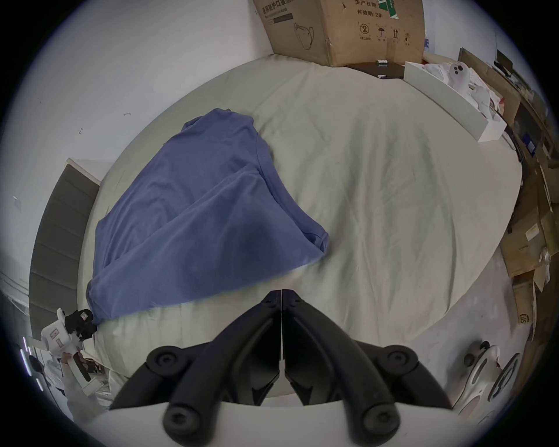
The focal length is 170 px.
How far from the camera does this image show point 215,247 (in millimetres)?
183

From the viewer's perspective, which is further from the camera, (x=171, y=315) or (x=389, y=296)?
(x=171, y=315)

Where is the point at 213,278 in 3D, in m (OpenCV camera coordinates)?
(-0.076, 0.064, 0.175)

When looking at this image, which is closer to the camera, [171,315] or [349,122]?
[171,315]

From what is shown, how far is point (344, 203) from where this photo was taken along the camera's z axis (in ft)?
0.569

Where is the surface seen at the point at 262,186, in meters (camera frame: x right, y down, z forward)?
(-0.021, -0.046, 0.198)

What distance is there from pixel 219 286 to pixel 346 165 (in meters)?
0.214

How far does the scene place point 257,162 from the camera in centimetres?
22.1

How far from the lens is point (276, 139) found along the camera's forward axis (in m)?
0.243

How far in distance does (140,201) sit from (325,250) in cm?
37.7

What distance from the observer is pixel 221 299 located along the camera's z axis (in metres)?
0.174

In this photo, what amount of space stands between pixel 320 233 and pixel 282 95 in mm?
334

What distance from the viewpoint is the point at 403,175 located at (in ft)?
0.546

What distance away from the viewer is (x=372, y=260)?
0.144 m

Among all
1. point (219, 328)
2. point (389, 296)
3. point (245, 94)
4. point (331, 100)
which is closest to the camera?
point (389, 296)

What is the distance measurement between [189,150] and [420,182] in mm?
394

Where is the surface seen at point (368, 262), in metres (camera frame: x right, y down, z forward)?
(0.087, 0.037, 0.144)

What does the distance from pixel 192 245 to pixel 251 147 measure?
167 millimetres

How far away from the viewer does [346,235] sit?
0.524ft

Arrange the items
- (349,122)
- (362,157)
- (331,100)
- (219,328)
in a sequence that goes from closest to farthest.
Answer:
(219,328)
(362,157)
(349,122)
(331,100)

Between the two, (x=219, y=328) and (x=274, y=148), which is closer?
(x=219, y=328)

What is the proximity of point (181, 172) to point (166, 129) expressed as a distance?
0.386 meters

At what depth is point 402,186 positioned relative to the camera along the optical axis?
16.2 cm
